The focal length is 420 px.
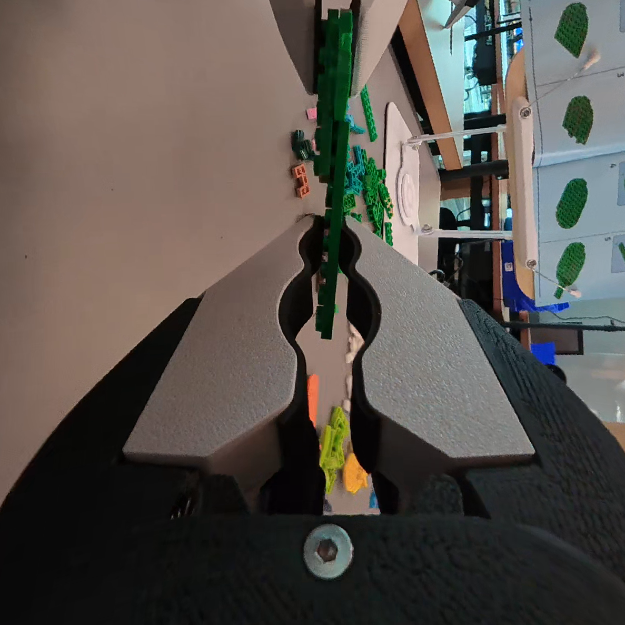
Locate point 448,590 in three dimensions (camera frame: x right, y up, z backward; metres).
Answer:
(0.015, -0.030, -0.051)

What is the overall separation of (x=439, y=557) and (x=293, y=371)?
0.037m

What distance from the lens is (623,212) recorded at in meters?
0.494

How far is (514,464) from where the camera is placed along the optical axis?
0.216 feet

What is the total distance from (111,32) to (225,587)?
0.216m

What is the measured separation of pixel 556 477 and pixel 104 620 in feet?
0.194

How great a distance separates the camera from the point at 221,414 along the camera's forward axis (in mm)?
74

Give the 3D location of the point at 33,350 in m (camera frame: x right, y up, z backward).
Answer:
(-0.101, -0.012, -0.163)

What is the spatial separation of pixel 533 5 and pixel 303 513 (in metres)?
0.530

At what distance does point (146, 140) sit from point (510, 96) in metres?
0.430

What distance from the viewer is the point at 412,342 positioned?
0.085 m

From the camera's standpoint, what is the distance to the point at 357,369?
0.080 metres

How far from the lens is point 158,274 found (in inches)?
8.30

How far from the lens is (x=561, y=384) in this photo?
7.6 cm

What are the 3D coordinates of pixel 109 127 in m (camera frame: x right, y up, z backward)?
(-0.089, 0.083, -0.181)

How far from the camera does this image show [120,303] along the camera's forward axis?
19.3cm

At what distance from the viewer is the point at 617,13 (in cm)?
39.2
